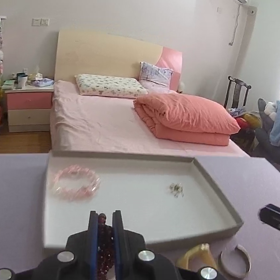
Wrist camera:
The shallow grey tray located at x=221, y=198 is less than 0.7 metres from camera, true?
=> Yes.
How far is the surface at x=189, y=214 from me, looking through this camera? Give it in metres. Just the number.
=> 0.34
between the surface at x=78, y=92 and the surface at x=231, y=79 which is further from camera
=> surface at x=231, y=79
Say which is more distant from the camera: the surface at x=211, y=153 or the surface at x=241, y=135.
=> surface at x=241, y=135
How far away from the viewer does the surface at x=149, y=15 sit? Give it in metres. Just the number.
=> 2.06
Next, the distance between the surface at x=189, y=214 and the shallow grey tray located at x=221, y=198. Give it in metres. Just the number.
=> 0.08
